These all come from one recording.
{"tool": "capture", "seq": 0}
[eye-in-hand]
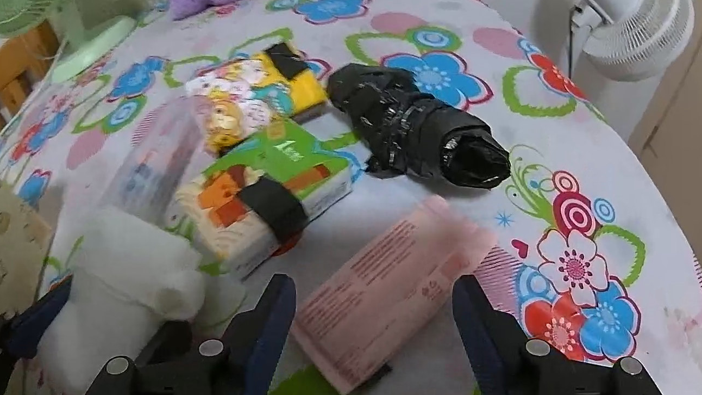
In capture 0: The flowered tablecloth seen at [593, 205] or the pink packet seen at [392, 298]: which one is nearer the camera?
pink packet
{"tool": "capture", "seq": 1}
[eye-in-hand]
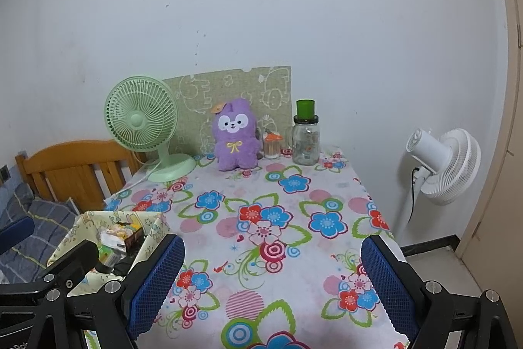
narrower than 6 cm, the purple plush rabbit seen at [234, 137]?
no
